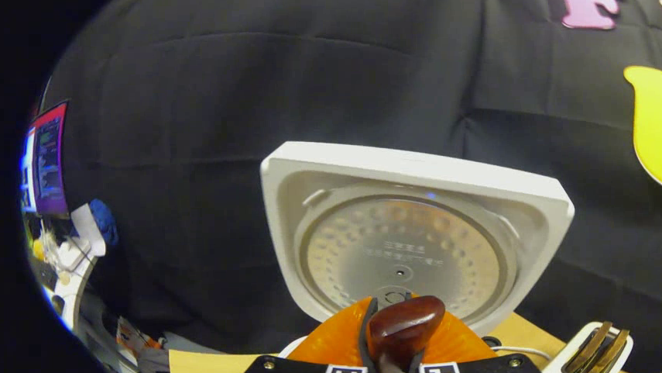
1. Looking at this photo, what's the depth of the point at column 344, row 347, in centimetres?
8.4 cm
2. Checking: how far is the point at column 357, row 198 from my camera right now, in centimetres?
16.2 cm
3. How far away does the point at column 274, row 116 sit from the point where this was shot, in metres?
0.633 m
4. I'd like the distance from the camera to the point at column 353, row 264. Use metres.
0.192 m
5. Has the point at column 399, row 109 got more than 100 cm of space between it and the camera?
no
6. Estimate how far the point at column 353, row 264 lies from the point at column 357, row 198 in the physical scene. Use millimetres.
70 mm
